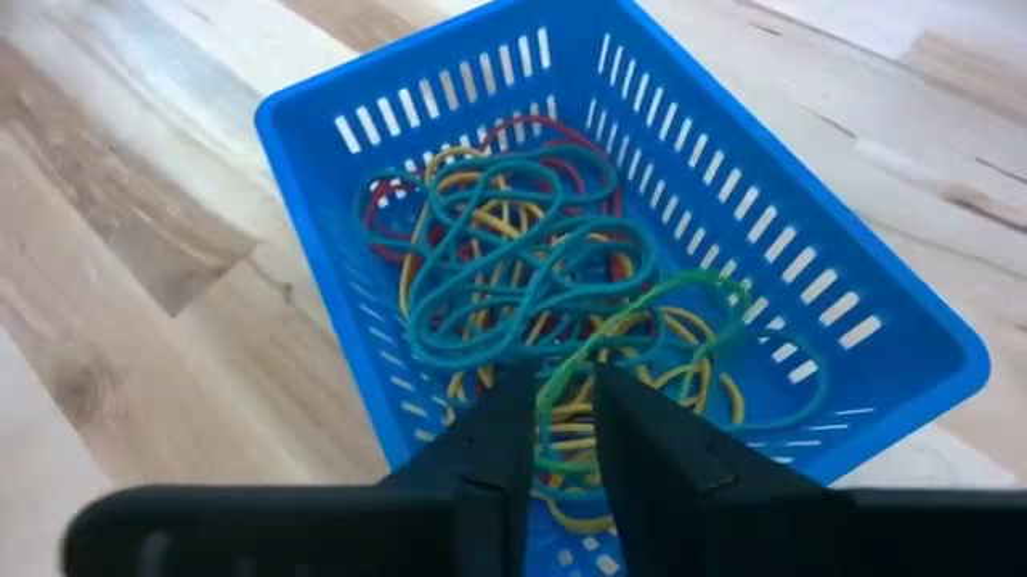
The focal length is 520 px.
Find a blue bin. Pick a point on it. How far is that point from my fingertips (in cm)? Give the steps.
Where the fingertips would meet: at (566, 380), depth: about 10.9 cm
Blue bin: at (329, 116), depth: about 15.5 cm
Forward = object depth - fingertip depth = 15.5 - 10.9 = 4.6 cm
Right of the fingertips: about -6.6 cm
Down from the fingertips: about -7.1 cm
Straight-line distance = sqrt(forward^2 + right^2 + down^2) = sqrt(4.6^2 + (-6.6)^2 + (-7.1)^2) = 10.7 cm
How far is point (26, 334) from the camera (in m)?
0.187
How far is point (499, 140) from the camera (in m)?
0.190
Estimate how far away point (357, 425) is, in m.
0.163
